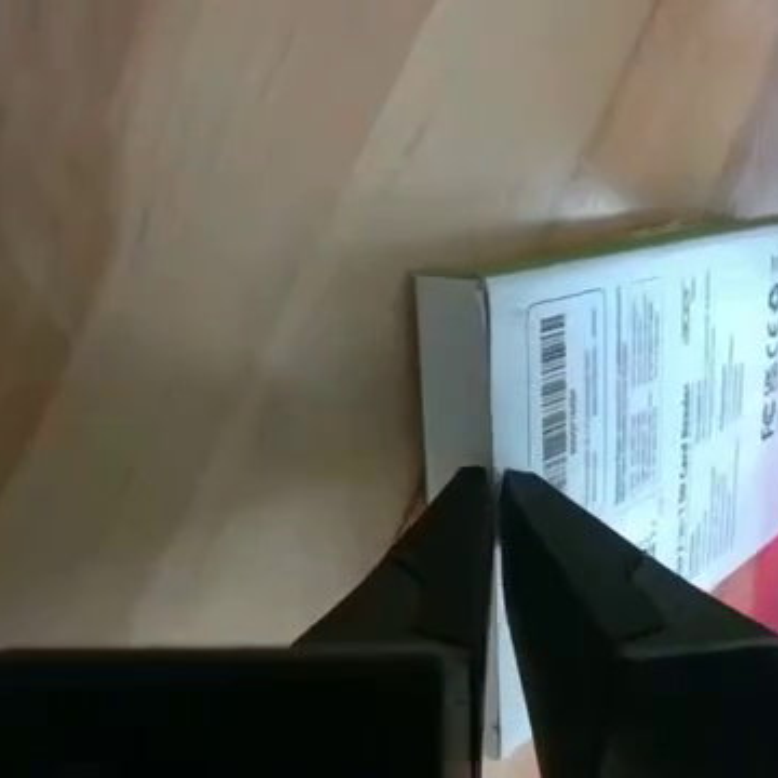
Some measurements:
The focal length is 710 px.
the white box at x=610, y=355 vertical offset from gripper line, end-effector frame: Up: 2 cm.
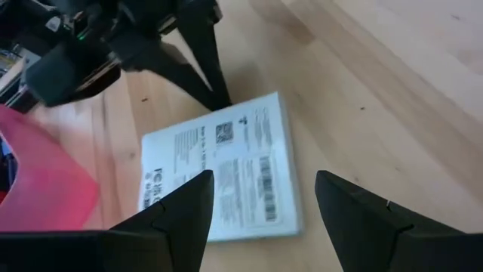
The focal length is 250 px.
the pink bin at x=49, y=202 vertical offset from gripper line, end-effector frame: Down: 6 cm.
